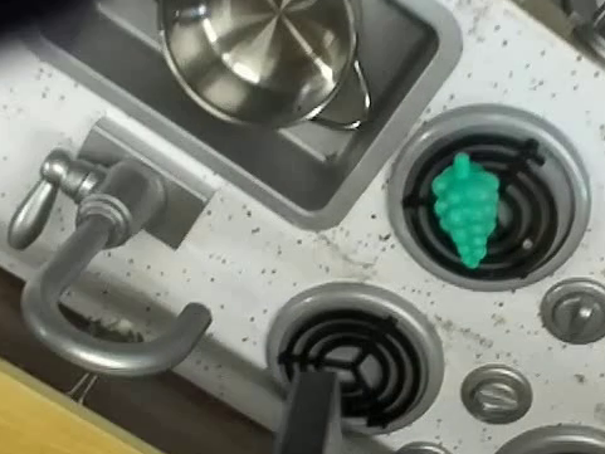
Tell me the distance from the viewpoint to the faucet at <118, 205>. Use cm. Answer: 61.4 cm.
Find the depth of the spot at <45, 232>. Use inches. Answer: 27.2 in.
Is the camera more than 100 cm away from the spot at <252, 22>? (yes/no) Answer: No.
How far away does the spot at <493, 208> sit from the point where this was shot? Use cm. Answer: 55.8 cm.
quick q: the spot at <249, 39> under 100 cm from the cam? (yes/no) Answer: Yes.
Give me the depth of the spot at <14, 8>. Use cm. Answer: 65.6 cm.
